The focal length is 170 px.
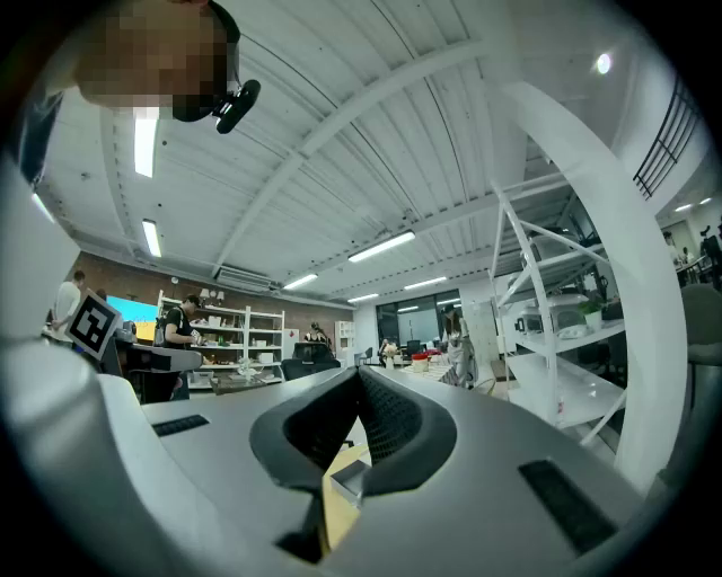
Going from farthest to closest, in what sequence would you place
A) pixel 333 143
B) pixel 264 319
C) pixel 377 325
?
1. pixel 377 325
2. pixel 264 319
3. pixel 333 143

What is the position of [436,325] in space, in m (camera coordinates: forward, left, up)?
(4.622, -2.159, -1.191)

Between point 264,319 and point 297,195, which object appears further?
point 264,319

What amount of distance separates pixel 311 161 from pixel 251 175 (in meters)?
0.719

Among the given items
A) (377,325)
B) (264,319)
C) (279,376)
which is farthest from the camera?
(377,325)

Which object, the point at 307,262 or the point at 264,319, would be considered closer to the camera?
the point at 307,262

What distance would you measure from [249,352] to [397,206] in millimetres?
4552

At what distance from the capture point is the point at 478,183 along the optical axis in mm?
1763

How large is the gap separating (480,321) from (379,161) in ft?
15.442

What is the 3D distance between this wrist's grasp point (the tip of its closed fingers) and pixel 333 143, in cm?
187.9

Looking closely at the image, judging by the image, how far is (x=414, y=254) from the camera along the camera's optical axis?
3.630 meters

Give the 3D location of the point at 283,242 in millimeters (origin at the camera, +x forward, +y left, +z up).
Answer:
(2864, 1399, 744)

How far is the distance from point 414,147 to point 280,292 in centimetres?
466.0

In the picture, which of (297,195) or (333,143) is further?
(297,195)

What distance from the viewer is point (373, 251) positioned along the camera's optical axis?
8.734 ft

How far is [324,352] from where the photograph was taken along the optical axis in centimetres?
139.1

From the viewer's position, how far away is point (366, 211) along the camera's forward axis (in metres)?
1.925

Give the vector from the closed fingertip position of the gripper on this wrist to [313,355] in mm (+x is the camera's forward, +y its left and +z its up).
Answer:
(1213, 394, -541)

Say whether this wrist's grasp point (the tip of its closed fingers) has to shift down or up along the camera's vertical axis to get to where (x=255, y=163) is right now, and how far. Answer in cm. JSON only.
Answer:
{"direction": "up", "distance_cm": 131.2}

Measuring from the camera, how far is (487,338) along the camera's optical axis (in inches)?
154.57

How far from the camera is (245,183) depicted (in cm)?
158.1

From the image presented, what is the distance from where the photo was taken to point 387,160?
1.556 m

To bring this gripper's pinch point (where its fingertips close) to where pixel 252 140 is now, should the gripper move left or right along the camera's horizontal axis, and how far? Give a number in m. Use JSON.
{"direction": "left", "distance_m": 1.016}

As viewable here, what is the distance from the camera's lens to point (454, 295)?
4655mm

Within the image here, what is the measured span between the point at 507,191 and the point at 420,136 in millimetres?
1062

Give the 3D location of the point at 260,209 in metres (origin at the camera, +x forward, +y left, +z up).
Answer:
(1.776, 1.221, 0.906)

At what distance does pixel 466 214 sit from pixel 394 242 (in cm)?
113.0
